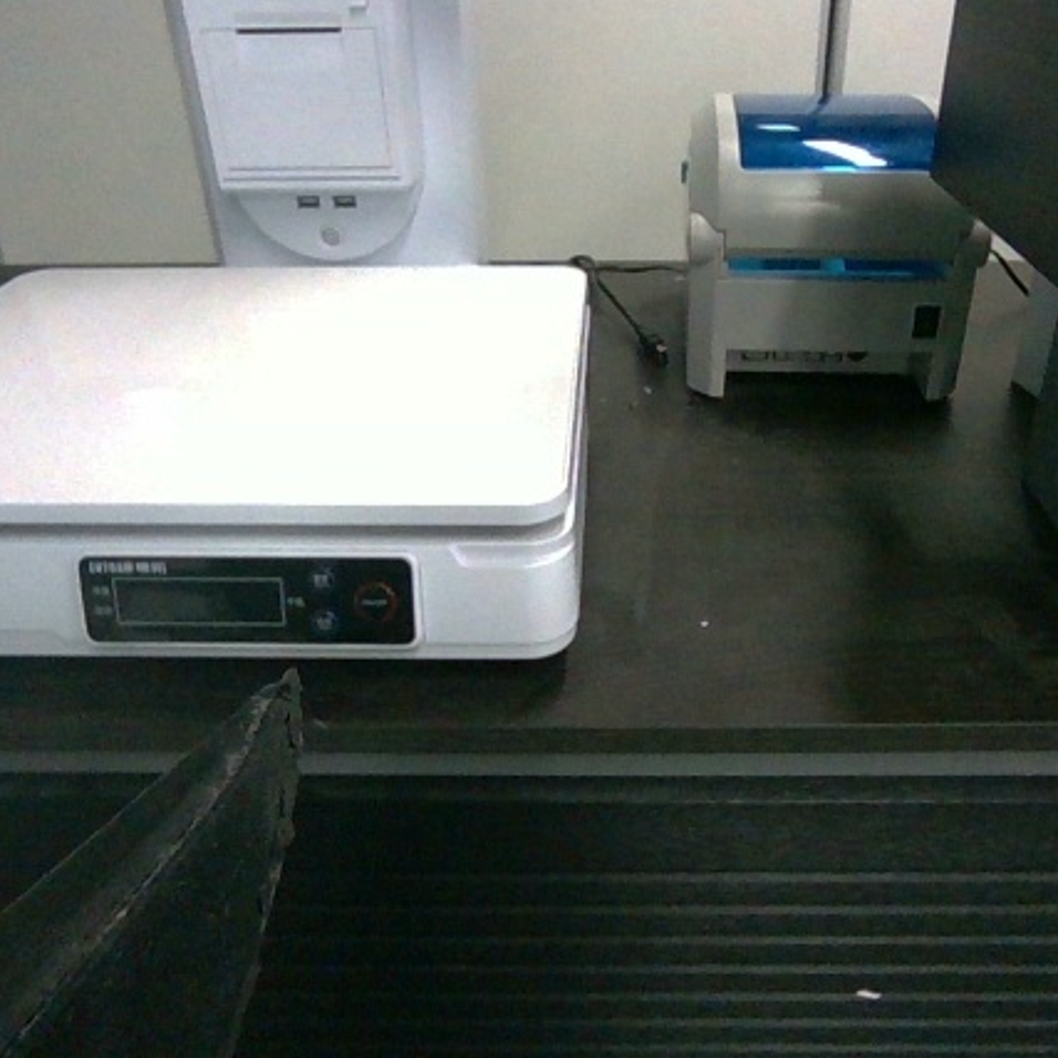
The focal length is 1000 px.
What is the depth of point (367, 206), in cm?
66.7
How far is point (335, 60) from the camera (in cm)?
59.8
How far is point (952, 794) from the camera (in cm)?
41.8
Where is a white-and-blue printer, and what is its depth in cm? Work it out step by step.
Location: (831, 241)
Endpoints: (687, 249), (989, 249)
Apparent span = 989 - 687 = 302 px
Physical span ≈ 18.5 cm
Depth = focal length * physical span / apparent span = 1000 * 18.5 / 302 = 61.3 cm
